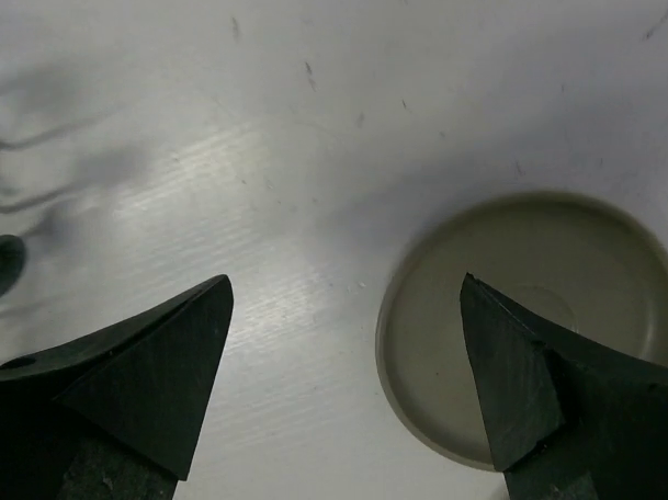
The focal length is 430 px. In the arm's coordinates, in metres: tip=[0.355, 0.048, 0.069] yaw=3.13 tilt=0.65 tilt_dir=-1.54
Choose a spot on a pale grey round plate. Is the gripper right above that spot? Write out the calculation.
Pale grey round plate: pixel (564, 253)
Spot straight below the gripper: (354, 247)
Error right in the image: about 0.097 m
Error up in the image: about -0.002 m
Image right, in the arm's axes = (cos(yaw), sin(yaw)) = (cos(3.13), sin(3.13)) = (-1.000, 0.012)
Image up, in the arm's axes = (-sin(yaw), cos(yaw)) = (-0.012, -1.000)
Move = error right * image right + error up * image up = 0.097 * (-1.000, 0.012) + (-0.002) * (-0.012, -1.000) = (-0.097, 0.003) m
Goal = tip + move = (0.355, 0.048) + (-0.097, 0.003) = (0.258, 0.051) m
Length of the move = sqrt((-0.097)^2 + 0.003^2) = 0.097 m
Lined up (within 0.02 m)? 0.097 >= 0.02, so no
